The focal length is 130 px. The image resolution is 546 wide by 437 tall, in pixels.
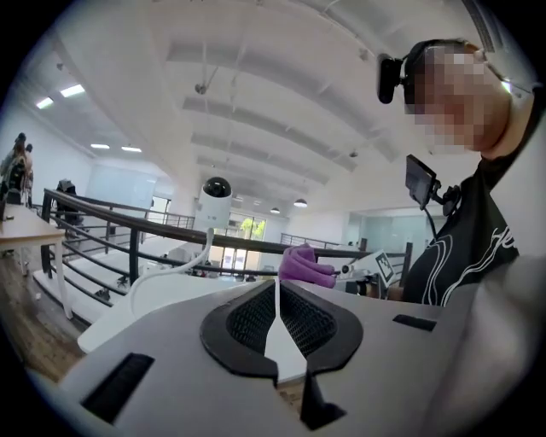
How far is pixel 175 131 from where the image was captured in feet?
8.87

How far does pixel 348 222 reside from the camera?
4.93 m

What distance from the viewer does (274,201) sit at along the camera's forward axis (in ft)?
24.85

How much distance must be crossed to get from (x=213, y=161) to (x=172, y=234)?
552.7 centimetres

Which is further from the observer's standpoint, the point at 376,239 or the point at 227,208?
the point at 376,239

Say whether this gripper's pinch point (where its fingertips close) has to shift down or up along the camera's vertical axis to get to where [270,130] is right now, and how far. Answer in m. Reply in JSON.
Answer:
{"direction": "up", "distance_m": 2.517}

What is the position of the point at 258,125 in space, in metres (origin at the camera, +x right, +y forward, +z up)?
(-0.527, 3.076, 2.557)

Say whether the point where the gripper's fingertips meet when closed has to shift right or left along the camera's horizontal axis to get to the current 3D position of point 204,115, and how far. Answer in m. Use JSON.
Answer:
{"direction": "left", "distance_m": 2.090}

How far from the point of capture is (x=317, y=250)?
1.09 meters

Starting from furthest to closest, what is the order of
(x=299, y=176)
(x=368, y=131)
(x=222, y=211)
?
(x=299, y=176), (x=368, y=131), (x=222, y=211)

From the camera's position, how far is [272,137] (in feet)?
12.02

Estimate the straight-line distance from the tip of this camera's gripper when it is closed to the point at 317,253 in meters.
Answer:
1.07

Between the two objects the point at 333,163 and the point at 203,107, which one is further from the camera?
the point at 333,163

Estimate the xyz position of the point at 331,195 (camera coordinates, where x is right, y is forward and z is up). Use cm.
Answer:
(243.4, 559.0, 104.5)

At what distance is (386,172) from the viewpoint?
327.2 centimetres

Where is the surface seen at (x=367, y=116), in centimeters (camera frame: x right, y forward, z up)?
(198.5, 207.8, 226.4)

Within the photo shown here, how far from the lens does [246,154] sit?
4435 millimetres

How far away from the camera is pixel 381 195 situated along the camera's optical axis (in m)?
3.46

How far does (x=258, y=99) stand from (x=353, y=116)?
2.21 m

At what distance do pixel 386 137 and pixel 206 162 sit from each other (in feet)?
21.54

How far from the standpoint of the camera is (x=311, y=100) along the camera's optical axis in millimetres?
1963

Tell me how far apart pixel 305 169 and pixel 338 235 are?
3.14m

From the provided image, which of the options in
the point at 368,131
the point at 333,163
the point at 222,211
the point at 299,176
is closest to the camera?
the point at 222,211

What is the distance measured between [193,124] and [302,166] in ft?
13.95

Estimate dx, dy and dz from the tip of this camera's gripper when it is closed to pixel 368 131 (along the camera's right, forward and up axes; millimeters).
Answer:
(2223, 2308, 2192)

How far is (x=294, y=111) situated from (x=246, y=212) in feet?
18.59
